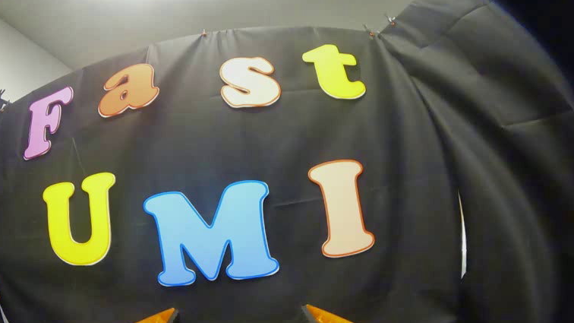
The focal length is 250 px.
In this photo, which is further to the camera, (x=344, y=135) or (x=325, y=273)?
(x=344, y=135)

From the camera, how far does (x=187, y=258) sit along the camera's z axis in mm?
571

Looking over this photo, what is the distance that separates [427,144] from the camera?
75.4 cm

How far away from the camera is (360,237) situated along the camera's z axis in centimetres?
67.3

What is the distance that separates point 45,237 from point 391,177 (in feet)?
3.895

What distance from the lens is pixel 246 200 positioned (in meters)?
0.650

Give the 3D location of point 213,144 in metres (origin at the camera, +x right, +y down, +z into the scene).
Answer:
(-0.208, -0.059, 0.681)

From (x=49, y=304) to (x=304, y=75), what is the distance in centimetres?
132.1

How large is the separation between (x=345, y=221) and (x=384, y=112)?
18.08 inches

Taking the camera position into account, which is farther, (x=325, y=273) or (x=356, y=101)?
(x=356, y=101)

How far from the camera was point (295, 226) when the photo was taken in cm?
65.4

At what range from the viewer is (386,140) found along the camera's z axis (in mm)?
783

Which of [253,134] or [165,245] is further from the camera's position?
[253,134]

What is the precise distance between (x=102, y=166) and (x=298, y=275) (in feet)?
2.300

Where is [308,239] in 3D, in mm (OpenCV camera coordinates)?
(67, 243, 648)

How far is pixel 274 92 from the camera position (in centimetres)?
78.0

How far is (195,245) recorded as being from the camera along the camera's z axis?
58.4 cm

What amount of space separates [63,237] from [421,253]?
1.165 metres

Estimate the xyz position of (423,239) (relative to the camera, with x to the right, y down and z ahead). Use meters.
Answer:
(0.457, 0.249, 0.665)

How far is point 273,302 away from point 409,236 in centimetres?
48.1

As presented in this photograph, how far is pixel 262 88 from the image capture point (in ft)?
2.552
